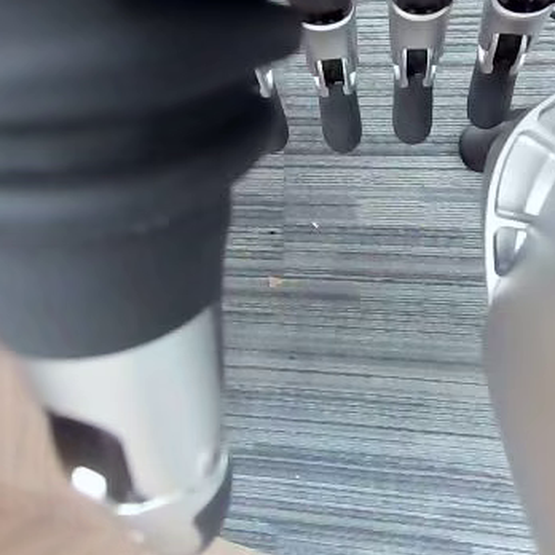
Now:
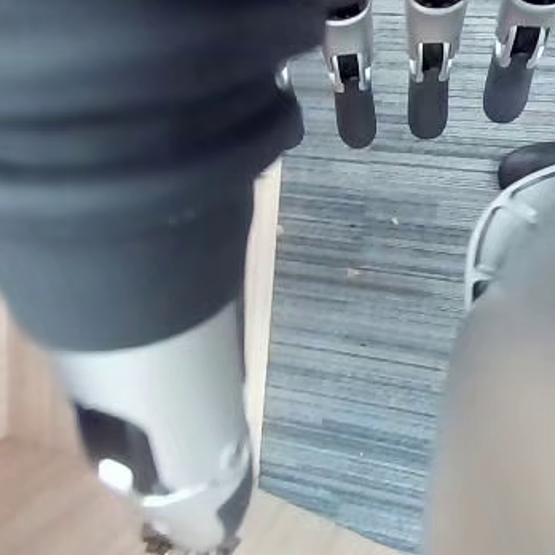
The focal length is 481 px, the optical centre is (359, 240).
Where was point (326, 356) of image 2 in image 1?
[254, 374]
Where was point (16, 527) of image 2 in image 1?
out of view
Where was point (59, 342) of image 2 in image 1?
on the gripper
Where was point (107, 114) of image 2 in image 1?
on the gripper
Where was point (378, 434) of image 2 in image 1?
[315, 453]
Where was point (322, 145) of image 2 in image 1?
hidden
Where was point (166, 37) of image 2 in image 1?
on the gripper
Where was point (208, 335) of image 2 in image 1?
on the gripper
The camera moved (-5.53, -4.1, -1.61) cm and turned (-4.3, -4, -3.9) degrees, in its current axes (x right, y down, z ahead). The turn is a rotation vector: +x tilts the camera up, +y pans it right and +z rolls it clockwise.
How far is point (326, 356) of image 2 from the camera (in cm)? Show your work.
In image 1: (254, 374)
Lens distortion: small
Without the rotation = (254, 374) rotated by (4.3, 4, 3.9) degrees = (283, 328)
Parallax in x = 283 - 326 = -43 px
Pixels from centre = 283 - 359 = -76 px
Depth = (focal length × move right - pixels from centre × move ahead) / parallax = (481 × (-5.53) - (-76) × (-1.61)) / (-43) = (-2659.93 - 122.36) / (-43) = -2782.29 / (-43) = 64.7 cm
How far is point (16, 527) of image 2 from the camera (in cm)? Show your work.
In image 1: out of view, so can't triangulate
Depth ≈ 50.2 cm
